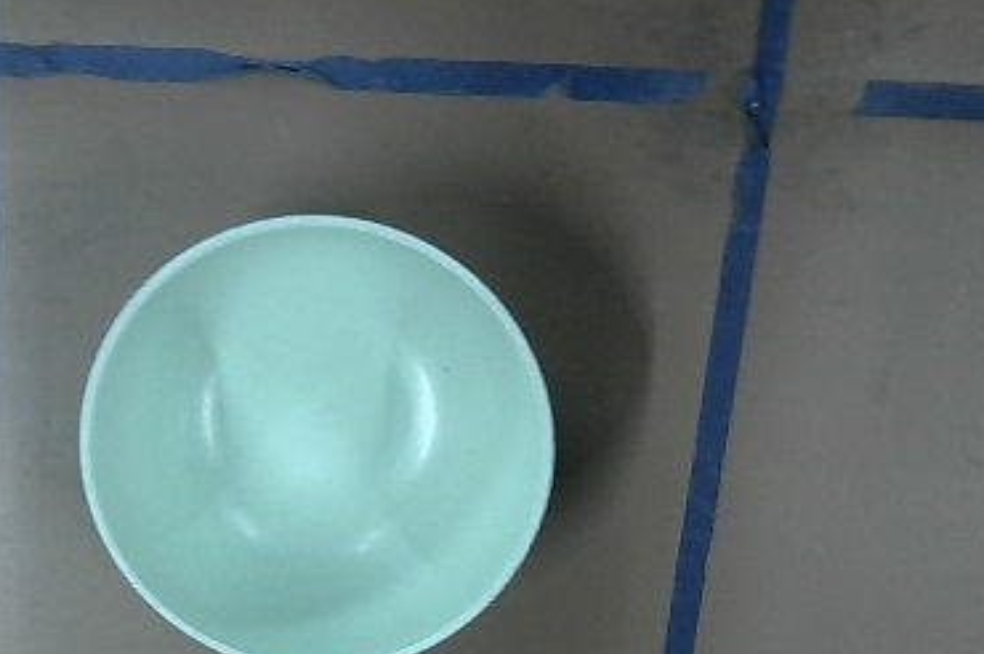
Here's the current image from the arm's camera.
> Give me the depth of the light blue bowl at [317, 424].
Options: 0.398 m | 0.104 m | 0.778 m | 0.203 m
0.398 m
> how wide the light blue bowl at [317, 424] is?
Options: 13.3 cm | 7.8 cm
13.3 cm
